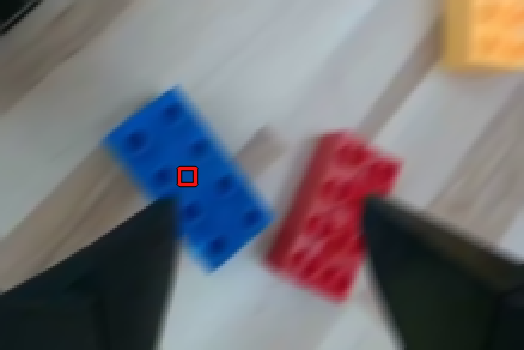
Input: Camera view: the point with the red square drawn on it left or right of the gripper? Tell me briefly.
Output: Left.
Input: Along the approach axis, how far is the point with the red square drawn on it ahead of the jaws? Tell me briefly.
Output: 3.9 centimetres forward.
